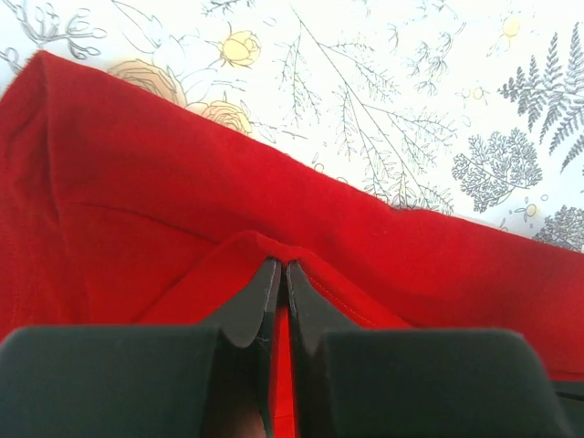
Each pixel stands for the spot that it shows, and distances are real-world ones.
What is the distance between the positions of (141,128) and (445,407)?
16.6cm

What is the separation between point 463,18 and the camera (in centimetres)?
20.5

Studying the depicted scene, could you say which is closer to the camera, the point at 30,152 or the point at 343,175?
the point at 30,152

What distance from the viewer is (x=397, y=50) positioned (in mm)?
198

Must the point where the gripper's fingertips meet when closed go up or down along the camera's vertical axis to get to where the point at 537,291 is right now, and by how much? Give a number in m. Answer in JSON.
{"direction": "down", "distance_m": 0.032}

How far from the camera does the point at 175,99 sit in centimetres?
17.4

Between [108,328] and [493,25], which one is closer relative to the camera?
[108,328]

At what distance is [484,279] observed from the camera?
0.794 ft

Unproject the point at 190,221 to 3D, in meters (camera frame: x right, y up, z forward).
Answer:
(-0.048, 0.001, 0.181)

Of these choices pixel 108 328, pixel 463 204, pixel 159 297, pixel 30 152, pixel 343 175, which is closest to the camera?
pixel 108 328

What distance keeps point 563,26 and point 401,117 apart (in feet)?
0.411

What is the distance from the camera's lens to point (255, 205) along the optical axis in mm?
186

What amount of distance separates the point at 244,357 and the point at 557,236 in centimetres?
30.1

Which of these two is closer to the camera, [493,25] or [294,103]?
[294,103]

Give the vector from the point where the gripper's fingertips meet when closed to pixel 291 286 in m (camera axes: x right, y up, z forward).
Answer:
(0.003, -0.001, -0.040)

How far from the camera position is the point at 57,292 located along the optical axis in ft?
0.561

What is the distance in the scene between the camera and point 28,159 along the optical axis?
15.6cm

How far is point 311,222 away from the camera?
19.9 cm

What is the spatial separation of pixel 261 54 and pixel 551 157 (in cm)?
21.0

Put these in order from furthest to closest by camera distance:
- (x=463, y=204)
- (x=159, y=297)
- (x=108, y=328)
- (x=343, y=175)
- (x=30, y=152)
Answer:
(x=463, y=204) > (x=343, y=175) > (x=159, y=297) > (x=30, y=152) > (x=108, y=328)

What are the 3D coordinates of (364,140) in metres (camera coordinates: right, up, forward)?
(0.046, 0.047, 0.205)

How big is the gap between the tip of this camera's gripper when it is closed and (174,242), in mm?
65

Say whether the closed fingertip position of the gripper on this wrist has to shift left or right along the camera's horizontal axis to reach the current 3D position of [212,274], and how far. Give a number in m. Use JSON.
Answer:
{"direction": "left", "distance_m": 0.036}

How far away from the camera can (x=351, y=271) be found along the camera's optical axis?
21.2 centimetres

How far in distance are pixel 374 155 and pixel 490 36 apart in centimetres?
10.1

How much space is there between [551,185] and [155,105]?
0.263m

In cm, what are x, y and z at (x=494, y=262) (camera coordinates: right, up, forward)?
(14.2, -2.7, 24.1)
